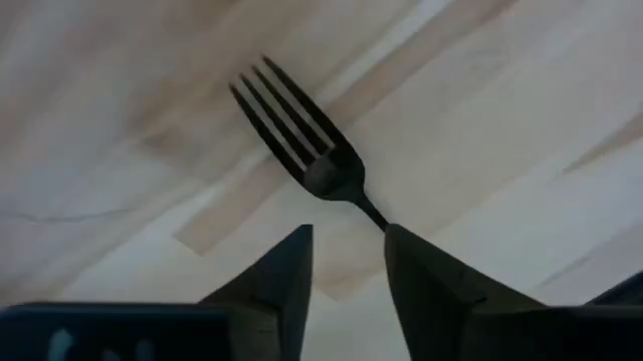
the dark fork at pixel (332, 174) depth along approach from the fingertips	2.1 cm
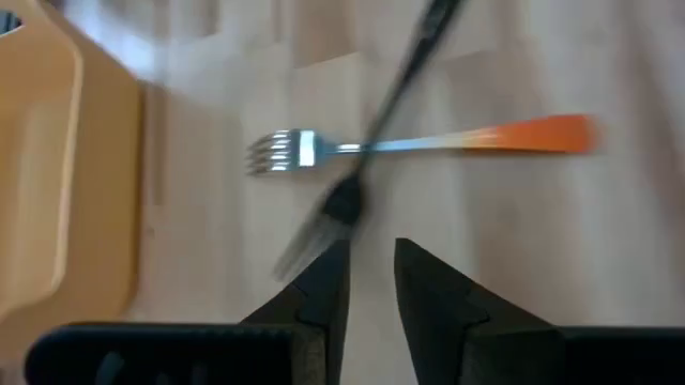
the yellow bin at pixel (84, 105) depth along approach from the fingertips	9.7 cm
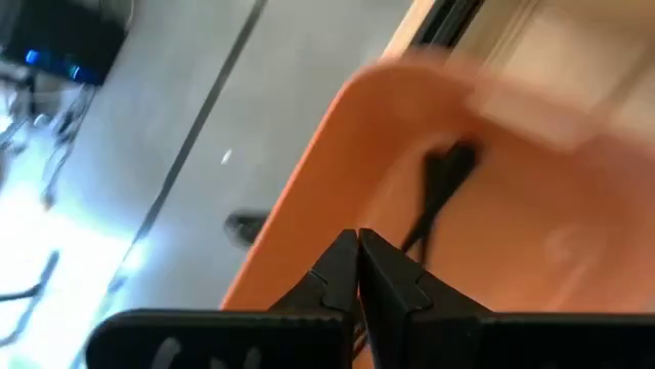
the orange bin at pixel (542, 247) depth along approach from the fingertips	5.8 cm
